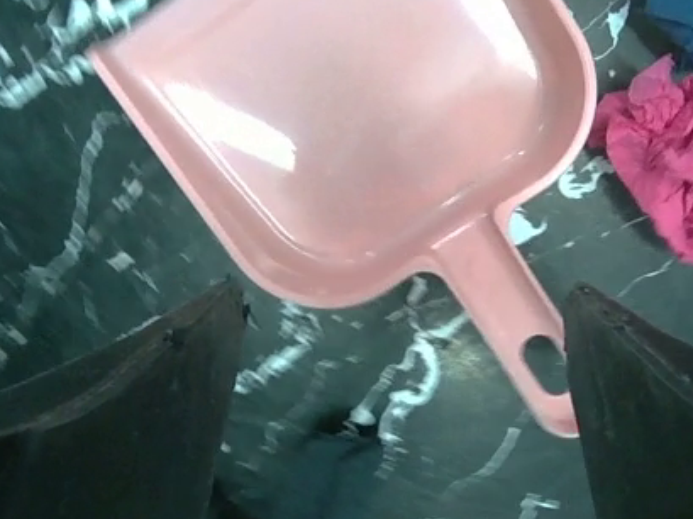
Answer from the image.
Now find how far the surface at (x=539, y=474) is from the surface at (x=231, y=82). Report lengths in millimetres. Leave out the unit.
200
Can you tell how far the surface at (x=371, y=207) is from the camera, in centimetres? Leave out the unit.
25.4
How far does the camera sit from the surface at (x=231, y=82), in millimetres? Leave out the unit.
247
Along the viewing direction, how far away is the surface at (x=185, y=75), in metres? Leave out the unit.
0.248
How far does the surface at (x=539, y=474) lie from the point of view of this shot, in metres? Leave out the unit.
0.277
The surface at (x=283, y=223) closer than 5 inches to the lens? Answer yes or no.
no
